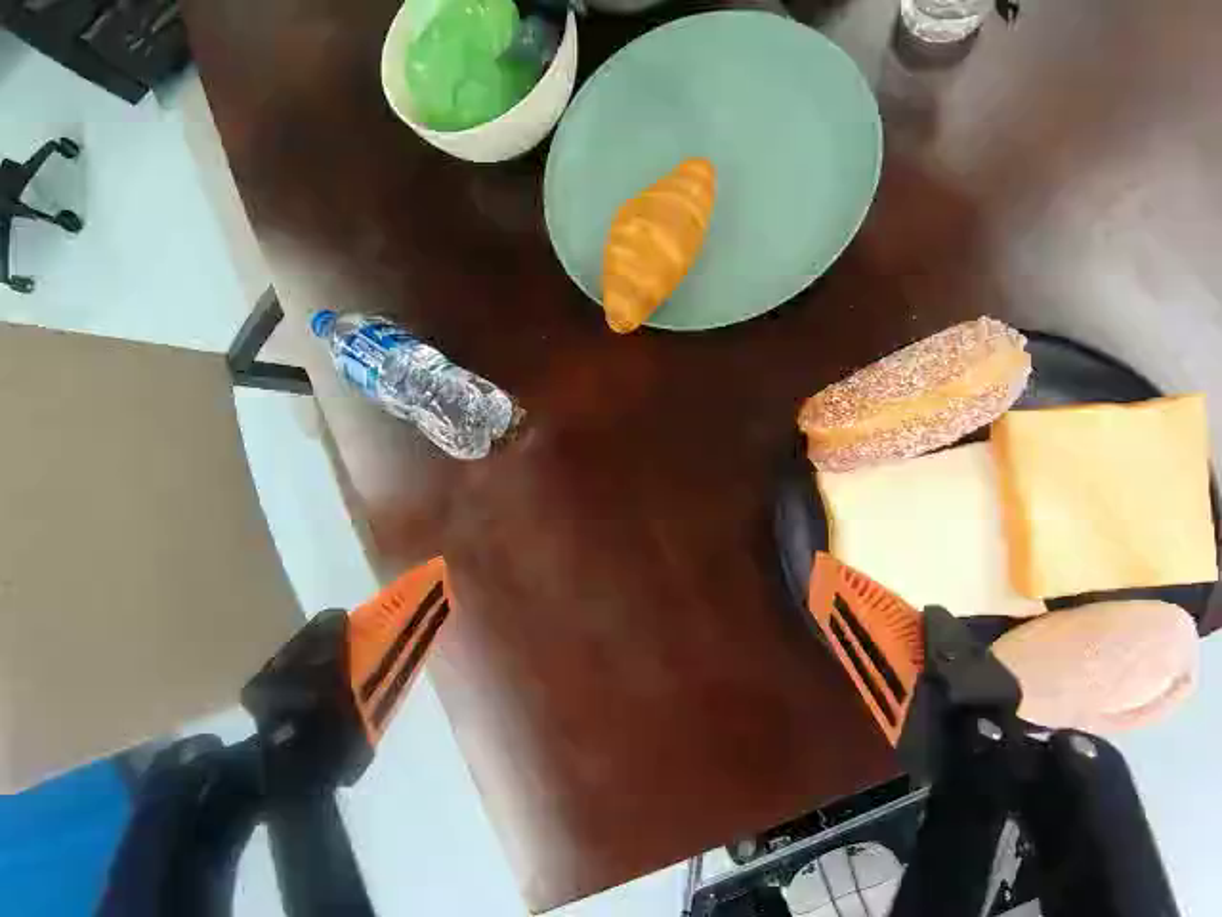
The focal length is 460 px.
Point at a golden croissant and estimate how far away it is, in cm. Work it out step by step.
Pixel: (657, 247)
Endpoints: (623, 332), (680, 162)
Size in the image = √((680 - 623)² + (332 - 162)²) = 179 px
Physical size ≈ 13.1 cm
Depth = focal length · physical size / size in the image = 460 · 13.1 / 179 = 33.7 cm
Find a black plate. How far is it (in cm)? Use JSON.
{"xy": [1104, 375], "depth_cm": 27.8}
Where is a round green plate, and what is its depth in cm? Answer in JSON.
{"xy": [810, 163], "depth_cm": 33.9}
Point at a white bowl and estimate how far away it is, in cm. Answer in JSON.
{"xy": [503, 134], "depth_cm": 35.7}
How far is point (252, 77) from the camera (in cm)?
48.7
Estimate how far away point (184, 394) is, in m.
0.565
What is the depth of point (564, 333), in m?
0.380
